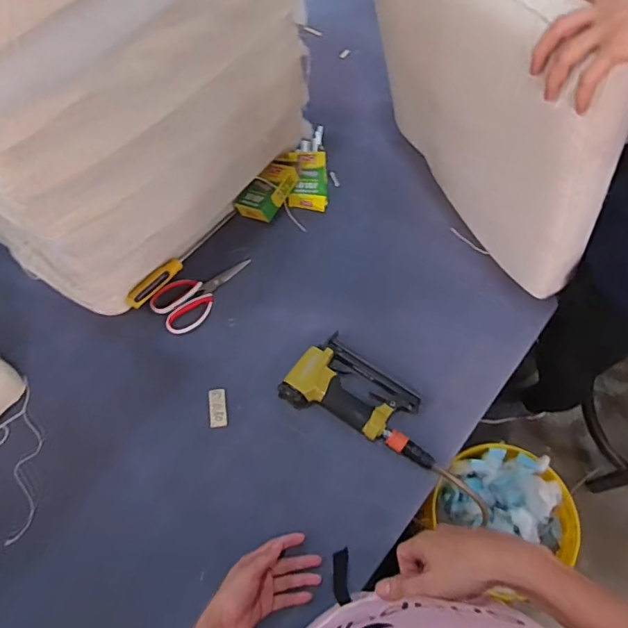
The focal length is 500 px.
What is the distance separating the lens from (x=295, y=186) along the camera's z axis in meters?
0.96

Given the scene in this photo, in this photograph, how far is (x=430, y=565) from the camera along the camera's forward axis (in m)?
0.48

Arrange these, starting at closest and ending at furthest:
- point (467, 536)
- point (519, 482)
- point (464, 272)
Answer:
point (467, 536) → point (464, 272) → point (519, 482)

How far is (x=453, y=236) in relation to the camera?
0.97m

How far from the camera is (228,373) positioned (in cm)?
83.0

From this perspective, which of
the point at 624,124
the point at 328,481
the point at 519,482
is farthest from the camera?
the point at 519,482

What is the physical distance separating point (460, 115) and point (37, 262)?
727 mm

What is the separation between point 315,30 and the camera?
1.21 m

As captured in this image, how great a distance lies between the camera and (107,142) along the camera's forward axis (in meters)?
0.62

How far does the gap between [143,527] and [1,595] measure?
0.639 feet

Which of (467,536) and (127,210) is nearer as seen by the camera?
(467,536)

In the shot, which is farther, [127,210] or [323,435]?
[323,435]

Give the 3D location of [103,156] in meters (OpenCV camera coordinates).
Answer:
(-0.263, -0.196, 0.628)

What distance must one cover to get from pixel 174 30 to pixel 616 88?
1.645 ft

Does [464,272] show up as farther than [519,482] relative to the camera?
No

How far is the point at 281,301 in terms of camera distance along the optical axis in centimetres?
90.4

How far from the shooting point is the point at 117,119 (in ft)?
2.01

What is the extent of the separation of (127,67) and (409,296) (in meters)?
0.58

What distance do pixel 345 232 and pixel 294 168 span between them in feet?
0.51

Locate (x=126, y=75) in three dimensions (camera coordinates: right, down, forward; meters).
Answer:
(-0.220, -0.280, 0.593)

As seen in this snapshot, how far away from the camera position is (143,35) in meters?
0.59

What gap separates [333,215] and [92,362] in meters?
0.51

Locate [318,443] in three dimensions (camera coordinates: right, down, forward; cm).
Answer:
(0.7, 20.1, 78.4)
